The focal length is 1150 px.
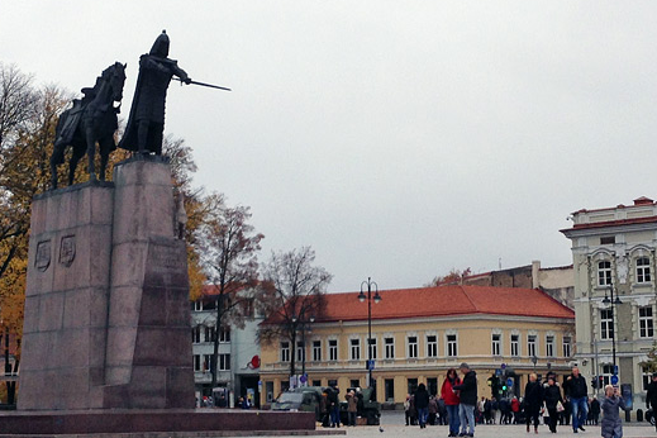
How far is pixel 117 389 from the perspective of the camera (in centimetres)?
2460

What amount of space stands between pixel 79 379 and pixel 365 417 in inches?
720

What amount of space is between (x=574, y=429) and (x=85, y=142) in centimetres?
1508

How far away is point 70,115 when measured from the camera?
90.3ft

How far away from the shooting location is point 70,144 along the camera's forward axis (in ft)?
90.2

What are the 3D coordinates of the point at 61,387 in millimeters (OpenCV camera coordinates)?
(-5981, 3792, 25858)

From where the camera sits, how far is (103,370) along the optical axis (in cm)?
2520

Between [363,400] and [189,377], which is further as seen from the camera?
[363,400]

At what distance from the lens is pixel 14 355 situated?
6668 cm

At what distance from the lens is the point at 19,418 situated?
934 inches

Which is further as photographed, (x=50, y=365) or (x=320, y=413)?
(x=320, y=413)

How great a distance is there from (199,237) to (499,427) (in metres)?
20.2

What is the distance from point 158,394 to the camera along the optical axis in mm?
24745

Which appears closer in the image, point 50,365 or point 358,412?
point 50,365

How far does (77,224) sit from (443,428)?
48.0 feet

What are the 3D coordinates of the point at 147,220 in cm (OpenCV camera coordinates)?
(-391, 5, 2502)

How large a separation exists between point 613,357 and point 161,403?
45.5 metres

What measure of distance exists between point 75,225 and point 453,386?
32.4 feet

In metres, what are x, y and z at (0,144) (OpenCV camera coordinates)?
(-12.20, -2.74, 43.20)

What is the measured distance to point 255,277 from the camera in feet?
226

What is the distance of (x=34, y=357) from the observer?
88.3ft
